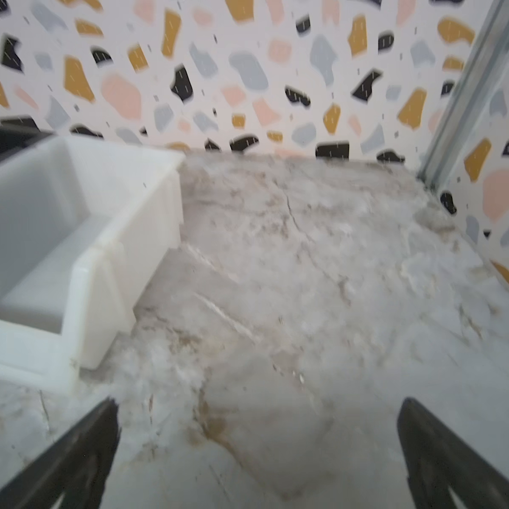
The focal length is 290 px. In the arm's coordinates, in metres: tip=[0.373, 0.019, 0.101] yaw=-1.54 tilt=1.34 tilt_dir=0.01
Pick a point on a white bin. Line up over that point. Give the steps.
White bin: pixel (17, 266)
Spot straight below the gripper: (244, 489)
Gap right in the picture ≈ -0.182 m
Gap up in the picture ≈ 0.126 m
Picture right, in the arm's axes = (cos(yaw), sin(yaw)) = (cos(-1.54), sin(-1.54)) = (0.031, -1.000)
Picture up, in the arm's axes = (-sin(yaw), cos(yaw)) = (1.000, 0.031)
Move = gap right × picture right + gap up × picture up = -0.182 × (0.031, -1.000) + 0.126 × (1.000, 0.031) = (0.120, 0.186) m
Target = tip + move = (0.373, 0.019) + (0.120, 0.186) = (0.493, 0.205) m
Distance to move = √(0.120² + 0.186²) = 0.221 m
Lined up before moving (within 0.02 m)? 0.221 ≥ 0.02, so no
